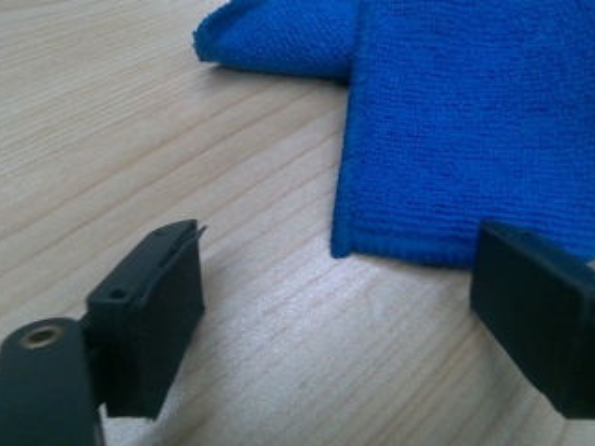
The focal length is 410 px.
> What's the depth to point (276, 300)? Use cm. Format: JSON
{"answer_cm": 11}
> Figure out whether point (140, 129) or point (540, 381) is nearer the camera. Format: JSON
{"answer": "point (540, 381)"}
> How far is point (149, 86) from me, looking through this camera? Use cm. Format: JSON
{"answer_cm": 14}
